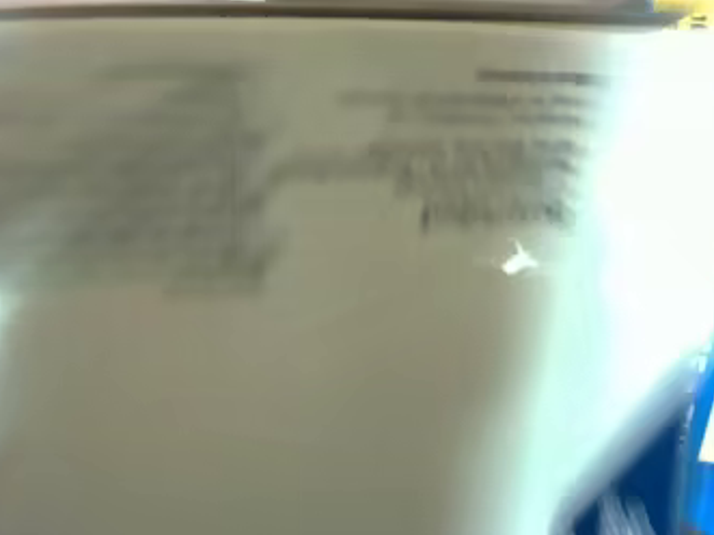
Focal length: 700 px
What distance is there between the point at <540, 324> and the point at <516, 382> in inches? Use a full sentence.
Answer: Between the point at <540, 324> and the point at <516, 382>, the distance is 0.5 inches.
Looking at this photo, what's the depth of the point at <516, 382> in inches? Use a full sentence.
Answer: From the lens, the point at <516, 382> is about 5.5 inches away.
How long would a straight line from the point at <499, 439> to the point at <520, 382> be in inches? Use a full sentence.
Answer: distance from the point at <499, 439> to the point at <520, 382> is roughly 0.5 inches
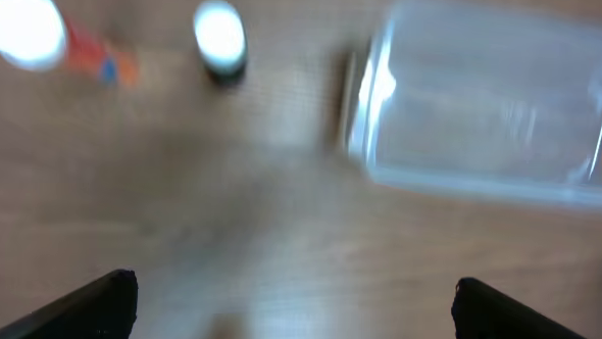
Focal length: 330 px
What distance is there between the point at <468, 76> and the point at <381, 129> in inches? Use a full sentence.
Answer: Between the point at <468, 76> and the point at <381, 129>, the distance is 4.3 inches.
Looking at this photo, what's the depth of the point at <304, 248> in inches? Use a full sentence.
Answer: From the lens, the point at <304, 248> is about 13.4 inches away.
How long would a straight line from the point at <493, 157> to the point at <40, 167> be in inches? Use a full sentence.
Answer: distance from the point at <493, 157> to the point at <40, 167> is roughly 17.7 inches
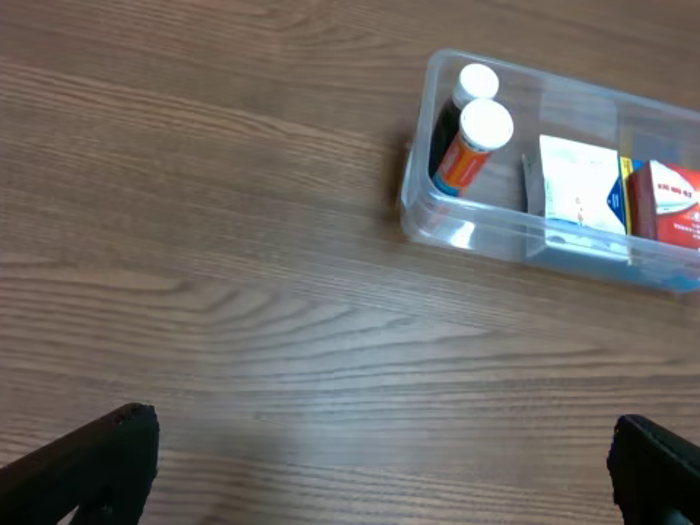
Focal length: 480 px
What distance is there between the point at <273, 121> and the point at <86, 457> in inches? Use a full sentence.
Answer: Between the point at <273, 121> and the point at <86, 457>, the distance is 15.3 inches.
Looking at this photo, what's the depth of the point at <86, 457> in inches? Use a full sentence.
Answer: From the lens, the point at <86, 457> is about 3.0 inches away.
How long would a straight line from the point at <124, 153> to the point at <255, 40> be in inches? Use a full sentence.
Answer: distance from the point at <124, 153> to the point at <255, 40> is roughly 6.5 inches
